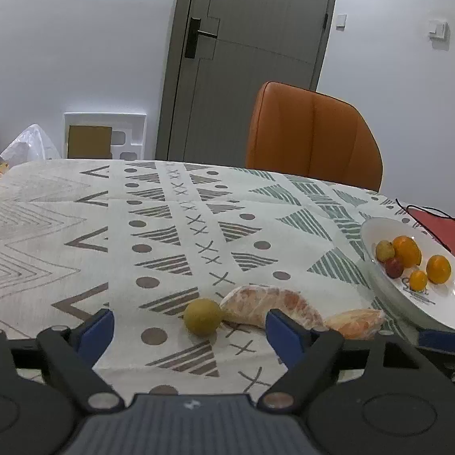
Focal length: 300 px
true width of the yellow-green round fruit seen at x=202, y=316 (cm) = 2.7
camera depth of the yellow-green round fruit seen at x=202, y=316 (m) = 0.203
